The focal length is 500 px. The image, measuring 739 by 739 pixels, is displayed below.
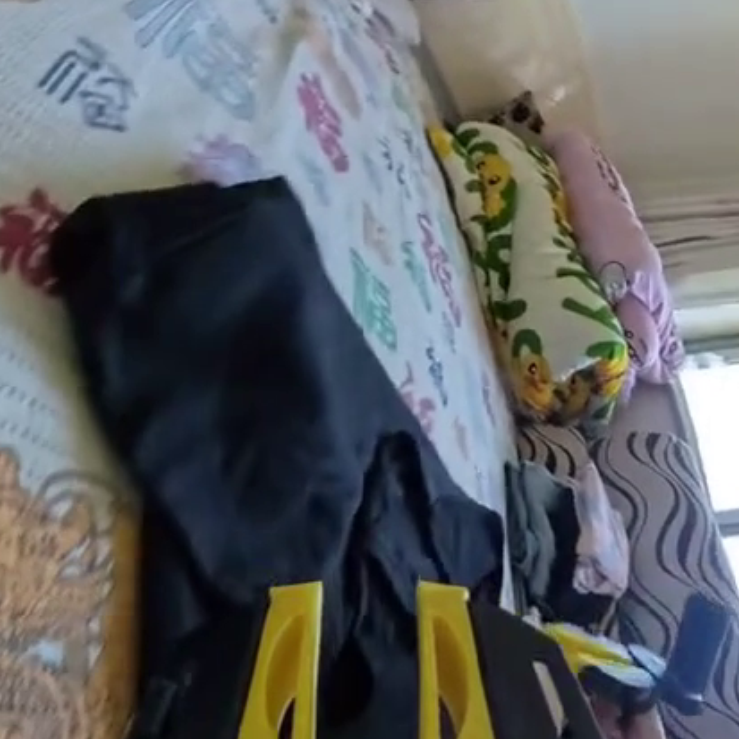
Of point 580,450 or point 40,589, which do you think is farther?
point 580,450

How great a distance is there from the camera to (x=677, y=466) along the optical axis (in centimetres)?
118.2

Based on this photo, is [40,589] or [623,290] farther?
[623,290]

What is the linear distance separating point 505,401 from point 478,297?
0.872 ft

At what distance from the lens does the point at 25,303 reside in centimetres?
16.6

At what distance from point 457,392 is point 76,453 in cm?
58.1

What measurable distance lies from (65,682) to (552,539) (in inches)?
35.82

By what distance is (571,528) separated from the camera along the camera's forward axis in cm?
90.3

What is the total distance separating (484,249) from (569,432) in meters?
0.517

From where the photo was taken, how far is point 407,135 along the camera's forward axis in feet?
3.141

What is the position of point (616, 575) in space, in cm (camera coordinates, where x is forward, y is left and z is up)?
(88.3, -50.6, -37.8)

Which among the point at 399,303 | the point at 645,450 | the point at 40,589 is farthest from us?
the point at 645,450

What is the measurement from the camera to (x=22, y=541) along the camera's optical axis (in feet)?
0.439

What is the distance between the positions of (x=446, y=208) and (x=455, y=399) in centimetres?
62.3

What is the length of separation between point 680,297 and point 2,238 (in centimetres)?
193.7

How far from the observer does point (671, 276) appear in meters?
1.670

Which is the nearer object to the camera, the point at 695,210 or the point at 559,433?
the point at 559,433

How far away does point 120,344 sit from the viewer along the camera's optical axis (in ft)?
0.606

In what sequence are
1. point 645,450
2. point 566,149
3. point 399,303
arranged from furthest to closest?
1. point 566,149
2. point 645,450
3. point 399,303

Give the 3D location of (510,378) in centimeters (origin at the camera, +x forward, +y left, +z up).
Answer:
(129.8, -36.0, -1.1)

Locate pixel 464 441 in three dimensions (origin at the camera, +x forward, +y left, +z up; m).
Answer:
(0.671, -0.127, -0.092)

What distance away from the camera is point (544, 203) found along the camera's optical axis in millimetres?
1295

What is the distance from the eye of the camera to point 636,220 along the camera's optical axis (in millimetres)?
1346
